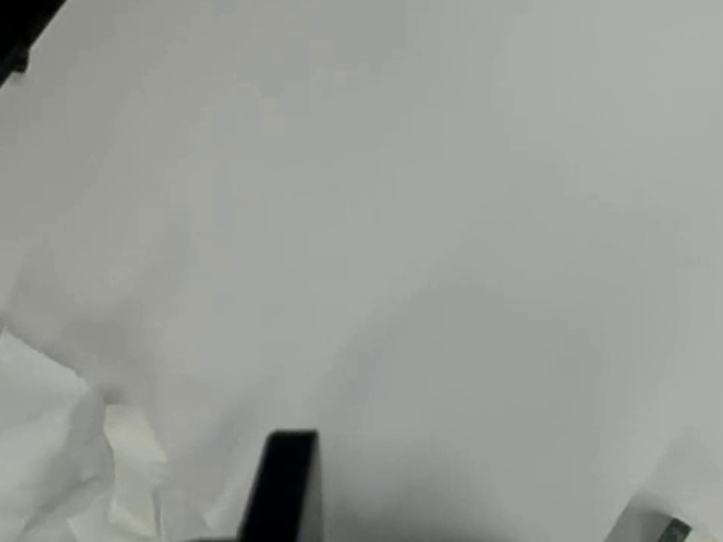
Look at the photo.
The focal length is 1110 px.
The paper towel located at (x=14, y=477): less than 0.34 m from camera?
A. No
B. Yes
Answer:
A.
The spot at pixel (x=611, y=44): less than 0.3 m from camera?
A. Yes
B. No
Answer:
B.
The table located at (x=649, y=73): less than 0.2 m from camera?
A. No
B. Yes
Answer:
A.
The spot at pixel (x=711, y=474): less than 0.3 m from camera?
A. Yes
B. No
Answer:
B.
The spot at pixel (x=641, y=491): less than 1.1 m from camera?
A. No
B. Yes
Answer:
B.
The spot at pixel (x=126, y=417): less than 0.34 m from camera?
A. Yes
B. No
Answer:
B.
